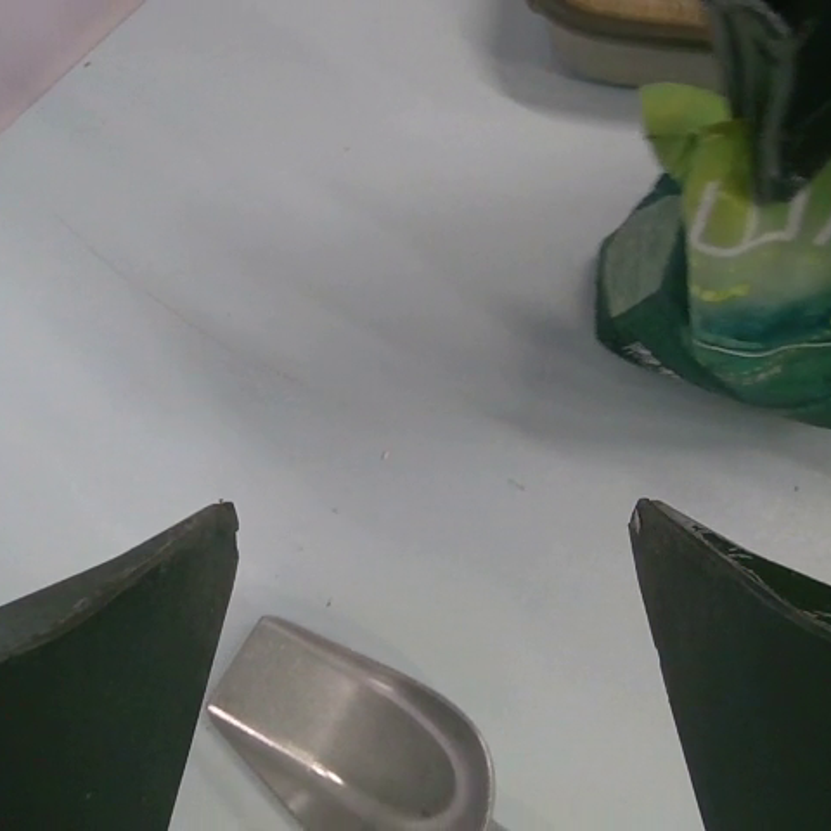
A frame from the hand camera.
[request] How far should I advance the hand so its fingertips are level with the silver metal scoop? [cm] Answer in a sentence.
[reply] The approach-axis offset between the TCP and the silver metal scoop is 0.5 centimetres.
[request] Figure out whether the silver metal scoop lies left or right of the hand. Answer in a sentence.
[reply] Relative to my fingers, the silver metal scoop is on my left.
